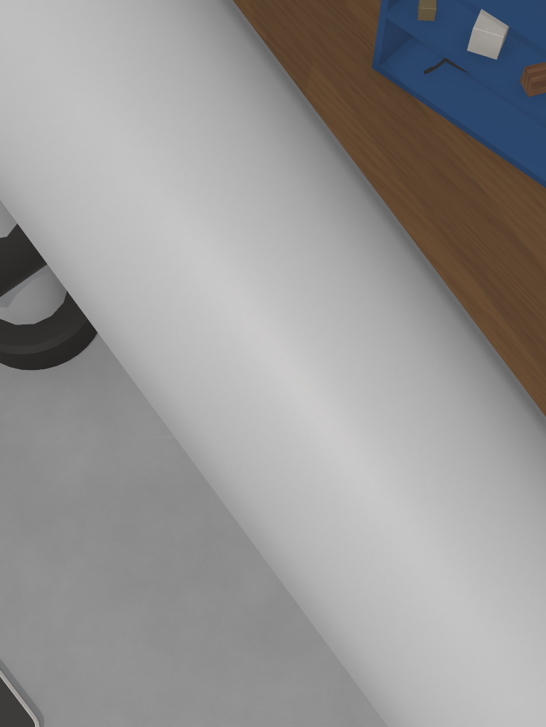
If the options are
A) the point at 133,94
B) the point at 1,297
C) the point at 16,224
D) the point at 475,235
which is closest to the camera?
the point at 133,94

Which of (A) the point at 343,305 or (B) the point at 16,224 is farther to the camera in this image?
(B) the point at 16,224

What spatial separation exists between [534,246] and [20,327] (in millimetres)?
1184

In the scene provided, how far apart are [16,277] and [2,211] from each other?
48 mm

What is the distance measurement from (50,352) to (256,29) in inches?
53.84

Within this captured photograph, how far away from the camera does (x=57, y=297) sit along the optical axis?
0.580 metres

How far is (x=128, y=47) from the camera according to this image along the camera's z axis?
13.4 cm

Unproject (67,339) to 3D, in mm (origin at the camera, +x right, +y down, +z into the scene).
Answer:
(-137, -16, 584)

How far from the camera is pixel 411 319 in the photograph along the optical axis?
0.137 metres

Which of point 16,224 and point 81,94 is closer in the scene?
point 81,94

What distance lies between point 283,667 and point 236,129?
452 millimetres

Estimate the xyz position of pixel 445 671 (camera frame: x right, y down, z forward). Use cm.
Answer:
(2.6, 4.7, 13.3)

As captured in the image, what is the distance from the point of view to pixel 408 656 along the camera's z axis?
0.136 meters

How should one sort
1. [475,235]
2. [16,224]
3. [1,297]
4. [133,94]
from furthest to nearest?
[475,235] > [1,297] > [16,224] > [133,94]

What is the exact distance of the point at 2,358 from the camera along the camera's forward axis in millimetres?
595

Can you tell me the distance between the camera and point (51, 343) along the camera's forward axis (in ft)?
1.906

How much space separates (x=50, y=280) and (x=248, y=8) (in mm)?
1412

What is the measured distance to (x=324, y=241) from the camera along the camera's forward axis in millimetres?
135

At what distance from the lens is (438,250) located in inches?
61.50

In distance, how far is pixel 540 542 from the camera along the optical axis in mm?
133

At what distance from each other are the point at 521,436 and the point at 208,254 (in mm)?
57

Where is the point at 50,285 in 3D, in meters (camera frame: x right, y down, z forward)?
(-0.143, -0.050, 0.564)
